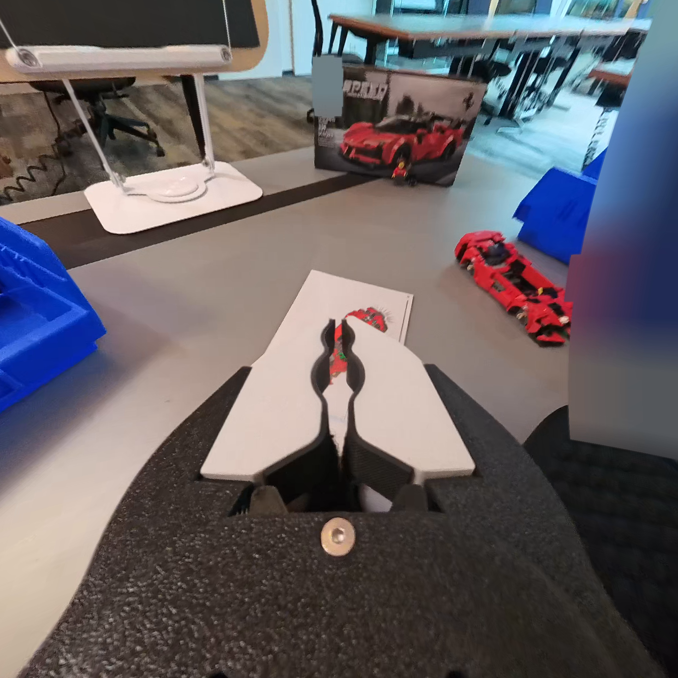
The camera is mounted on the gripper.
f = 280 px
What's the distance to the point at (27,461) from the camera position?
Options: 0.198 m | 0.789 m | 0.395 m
0.198 m
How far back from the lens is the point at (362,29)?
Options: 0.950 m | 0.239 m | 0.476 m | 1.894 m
1.894 m
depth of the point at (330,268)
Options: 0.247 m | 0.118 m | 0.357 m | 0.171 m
0.357 m
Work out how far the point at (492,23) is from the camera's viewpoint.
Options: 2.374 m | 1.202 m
2.374 m
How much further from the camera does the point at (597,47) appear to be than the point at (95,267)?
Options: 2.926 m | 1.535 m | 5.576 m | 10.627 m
2.926 m
